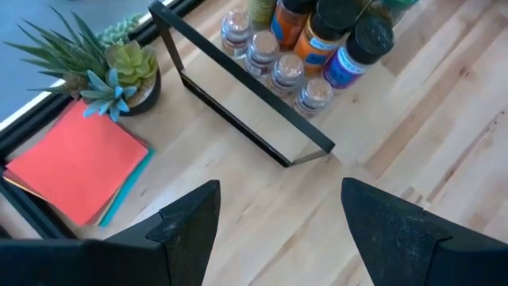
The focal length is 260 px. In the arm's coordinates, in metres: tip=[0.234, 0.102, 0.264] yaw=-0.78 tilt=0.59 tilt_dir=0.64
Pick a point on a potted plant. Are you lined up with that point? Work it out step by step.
Potted plant: at (119, 71)
Where the gripper would land: (244, 201)
Gap right in the image ≈ -0.157 m
Gap up in the image ≈ 0.150 m
Image right, in the arm's axes = (cos(yaw), sin(yaw)) = (cos(-0.78), sin(-0.78)) = (0.711, -0.703)
Image up, in the arm's axes = (-sin(yaw), cos(yaw)) = (0.703, 0.711)
Move = gap right · image right + gap up · image up = -0.157 · (0.711, -0.703) + 0.150 · (0.703, 0.711) = (-0.006, 0.217) m
Goal = tip + move = (0.234, 0.102) + (-0.006, 0.217) = (0.228, 0.319) m
Distance to move = √((-0.006)² + 0.217²) = 0.217 m
Lined up (within 0.02 m)? 0.217 ≥ 0.02, so no
